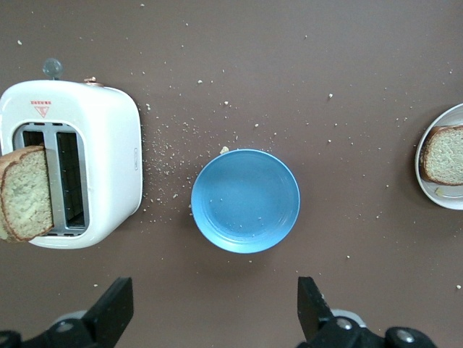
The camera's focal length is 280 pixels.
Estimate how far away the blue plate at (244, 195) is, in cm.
51.3
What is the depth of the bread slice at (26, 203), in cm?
32.8
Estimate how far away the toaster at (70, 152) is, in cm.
36.2
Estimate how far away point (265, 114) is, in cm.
49.9
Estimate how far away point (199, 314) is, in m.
0.589
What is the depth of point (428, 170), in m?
0.499
